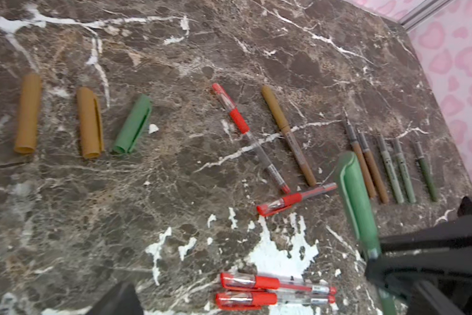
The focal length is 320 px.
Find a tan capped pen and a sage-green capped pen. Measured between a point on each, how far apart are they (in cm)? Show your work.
Tan capped pen: pixel (288, 133), depth ≈ 41.6 cm
Sage-green capped pen: pixel (361, 212), depth ≈ 19.8 cm
Gap in the image plane ≈ 5.0 cm
Depth gap = 41.6 − 19.8 = 21.8 cm
Total distance = √(gap in the image plane² + depth gap²) = √(5.0² + 21.8²) = 22.4 cm
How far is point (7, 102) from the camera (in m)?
0.249
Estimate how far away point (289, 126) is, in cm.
43.7
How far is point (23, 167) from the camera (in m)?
0.239
